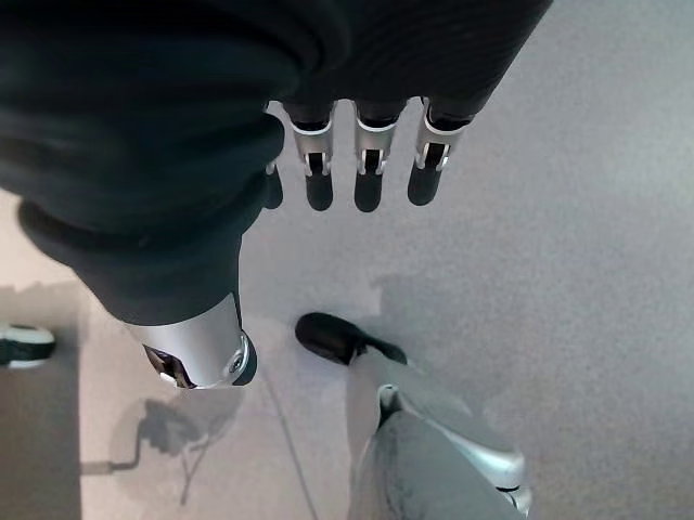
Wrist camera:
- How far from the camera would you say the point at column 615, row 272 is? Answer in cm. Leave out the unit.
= 55.1
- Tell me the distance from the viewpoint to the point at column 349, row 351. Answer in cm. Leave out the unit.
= 53.2
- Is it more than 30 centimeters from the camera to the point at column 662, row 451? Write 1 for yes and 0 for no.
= 1
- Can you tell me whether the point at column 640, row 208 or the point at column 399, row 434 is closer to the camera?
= point at column 399, row 434
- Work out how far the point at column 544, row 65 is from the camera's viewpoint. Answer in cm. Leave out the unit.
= 61.7
